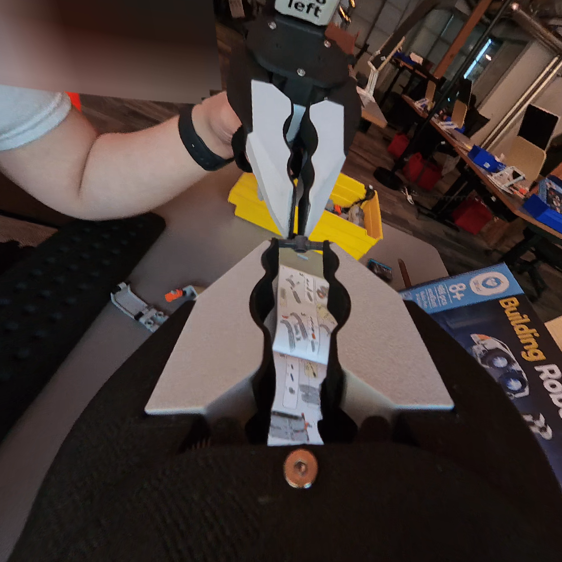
**Can you estimate how far the spot at pixel (245, 59) is from the spot at pixel (415, 190)?
A. 383.7 cm B. 238.2 cm**
A

**Given 20 cm, is the grey part assembly located at (139, 307) nearer the camera than that?
A. No B. Yes**
A

**Which is the more faraway one, the small dark cross-shaped connector located at (300, 244) or the open instruction booklet located at (302, 328)?
A. the small dark cross-shaped connector B. the open instruction booklet**
B

**Compute the depth of the spot at pixel (410, 355) in camera coordinates.
A. 3.3 cm B. 7.4 cm C. 4.9 cm D. 2.2 cm**
B

**What's the z-distance of the spot at pixel (415, 190) from the camera?
A. 1075.7 cm B. 345.6 cm C. 609.7 cm**
B

**The spot at pixel (245, 59) or the spot at pixel (299, 351), which one's closer?
A. the spot at pixel (245, 59) B. the spot at pixel (299, 351)**
A

**Can you tell how far the spot at pixel (279, 158) is from the camera?
A. 34.1 cm B. 16.3 cm**
B

